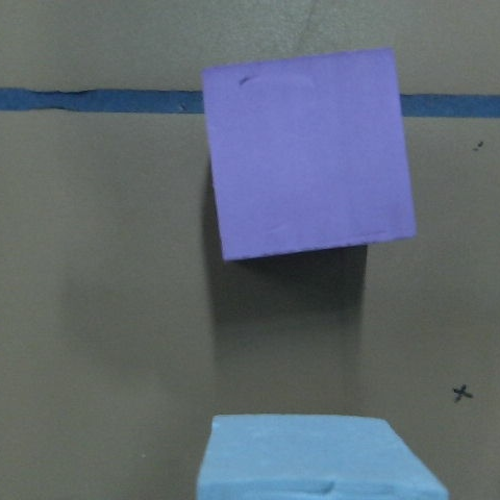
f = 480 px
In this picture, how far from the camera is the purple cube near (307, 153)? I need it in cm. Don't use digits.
Fifteen centimetres
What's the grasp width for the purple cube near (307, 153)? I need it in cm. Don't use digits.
Six centimetres
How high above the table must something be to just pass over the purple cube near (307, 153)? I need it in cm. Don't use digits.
Six centimetres
